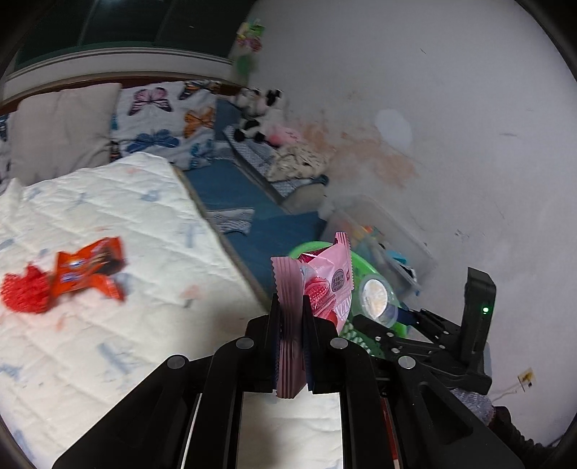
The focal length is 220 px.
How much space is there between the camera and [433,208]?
2.503 ft

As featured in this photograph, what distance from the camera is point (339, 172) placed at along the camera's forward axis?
1.04 meters

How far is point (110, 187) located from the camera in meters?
0.31

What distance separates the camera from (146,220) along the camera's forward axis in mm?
300

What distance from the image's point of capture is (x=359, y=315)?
22.5 centimetres

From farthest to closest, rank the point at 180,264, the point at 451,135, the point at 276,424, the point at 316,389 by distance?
the point at 451,135
the point at 180,264
the point at 276,424
the point at 316,389

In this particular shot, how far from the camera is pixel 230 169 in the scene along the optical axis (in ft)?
3.88

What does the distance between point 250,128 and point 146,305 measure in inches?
45.68

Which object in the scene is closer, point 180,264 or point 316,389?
point 316,389

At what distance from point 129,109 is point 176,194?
755 millimetres

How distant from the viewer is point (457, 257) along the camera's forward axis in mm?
723

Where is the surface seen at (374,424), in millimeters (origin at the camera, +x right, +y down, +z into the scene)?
(23, 48, 41)

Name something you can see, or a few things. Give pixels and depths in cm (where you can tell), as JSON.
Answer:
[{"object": "pink snack wrapper", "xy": [321, 285], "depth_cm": 14.3}, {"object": "basket", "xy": [361, 267], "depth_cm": 45.8}, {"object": "cup", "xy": [375, 298], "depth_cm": 24.6}, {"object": "white quilt", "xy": [108, 217], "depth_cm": 26.9}, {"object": "orange wrapper", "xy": [88, 269]}]

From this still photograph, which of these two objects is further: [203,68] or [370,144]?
[203,68]

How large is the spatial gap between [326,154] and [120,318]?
43.75 inches

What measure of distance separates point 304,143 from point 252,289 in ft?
3.34

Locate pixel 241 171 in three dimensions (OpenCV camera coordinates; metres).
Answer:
(-0.268, -0.427, 1.206)

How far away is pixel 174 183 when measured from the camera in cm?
39.0
